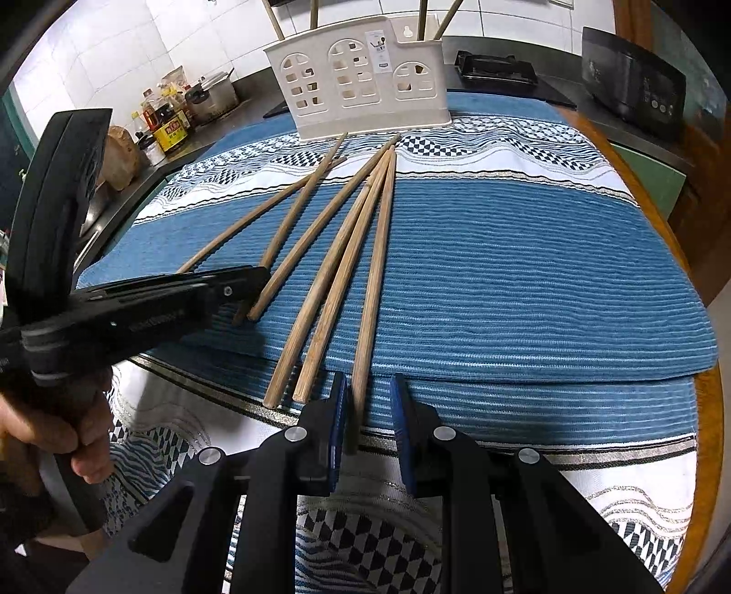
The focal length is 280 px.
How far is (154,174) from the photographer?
0.661 metres

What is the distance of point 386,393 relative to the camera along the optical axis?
126 millimetres

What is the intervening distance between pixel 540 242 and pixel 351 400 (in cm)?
14.6

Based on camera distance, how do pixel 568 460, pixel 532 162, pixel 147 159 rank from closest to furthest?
pixel 568 460
pixel 532 162
pixel 147 159

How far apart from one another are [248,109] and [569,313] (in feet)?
3.441

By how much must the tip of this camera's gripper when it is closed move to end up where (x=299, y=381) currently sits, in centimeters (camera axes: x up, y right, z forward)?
(0.3, -3.3, 0.1)

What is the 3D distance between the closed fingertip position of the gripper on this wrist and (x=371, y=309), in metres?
0.040

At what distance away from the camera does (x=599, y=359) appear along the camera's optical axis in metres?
0.103

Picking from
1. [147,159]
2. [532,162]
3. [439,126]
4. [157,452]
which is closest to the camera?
[157,452]

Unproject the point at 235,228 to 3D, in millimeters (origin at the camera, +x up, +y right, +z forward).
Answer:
(72, -112, 219)

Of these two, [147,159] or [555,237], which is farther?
[147,159]

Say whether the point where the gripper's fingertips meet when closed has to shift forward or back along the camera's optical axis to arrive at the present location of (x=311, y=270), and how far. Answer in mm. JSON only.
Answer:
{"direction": "forward", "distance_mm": 45}

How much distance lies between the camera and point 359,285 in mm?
159

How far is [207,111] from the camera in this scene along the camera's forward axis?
762 mm

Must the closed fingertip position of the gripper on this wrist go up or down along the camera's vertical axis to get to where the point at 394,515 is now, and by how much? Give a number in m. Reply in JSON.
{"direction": "down", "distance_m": 0.050}

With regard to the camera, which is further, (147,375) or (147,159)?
(147,159)

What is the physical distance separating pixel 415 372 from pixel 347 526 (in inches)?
3.06

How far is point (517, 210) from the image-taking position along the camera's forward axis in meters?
0.165

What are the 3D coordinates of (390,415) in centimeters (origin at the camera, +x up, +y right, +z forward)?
(-4.7, 1.2, 12.0)

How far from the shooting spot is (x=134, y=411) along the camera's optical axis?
15.2cm

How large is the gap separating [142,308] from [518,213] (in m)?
0.212

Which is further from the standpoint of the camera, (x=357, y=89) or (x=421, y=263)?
(x=357, y=89)

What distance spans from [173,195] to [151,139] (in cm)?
71.1

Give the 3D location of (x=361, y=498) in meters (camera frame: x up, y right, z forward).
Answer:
(-0.081, -0.001, 0.102)

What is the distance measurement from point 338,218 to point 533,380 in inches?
6.44

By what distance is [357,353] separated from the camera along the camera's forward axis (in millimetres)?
133

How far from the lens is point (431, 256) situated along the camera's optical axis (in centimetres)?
16.0
